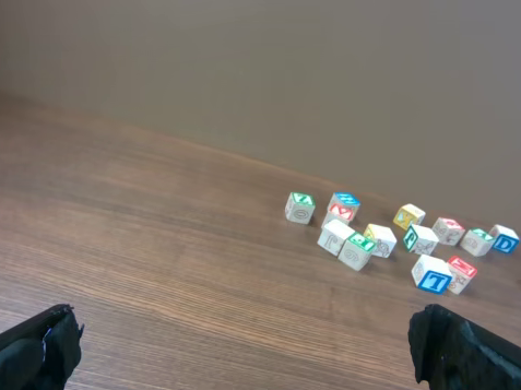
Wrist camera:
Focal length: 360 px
1. How wide do my fingers need to spread to hold the green-faced cube near (x=357, y=249) (millimetres)?
32 mm.
2. Q: distance between the green-faced cube near (x=357, y=249) and the small red-faced pale wooden cube near (x=462, y=271) (millimetres)?
130 mm.
3. What's the camera's distance to the green-faced cube near (x=357, y=249) (millimetres)?
410 mm.
